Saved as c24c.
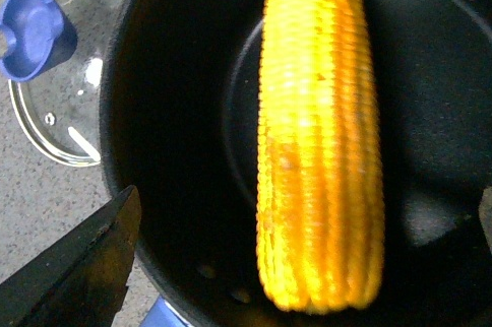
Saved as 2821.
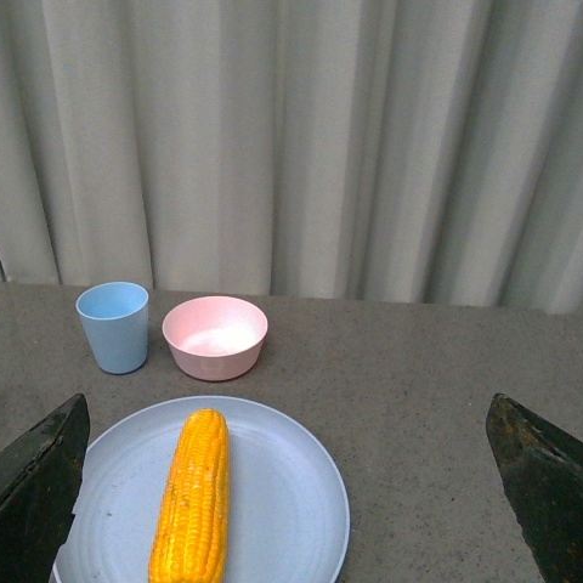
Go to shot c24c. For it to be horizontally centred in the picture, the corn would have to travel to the left.
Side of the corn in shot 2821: left.
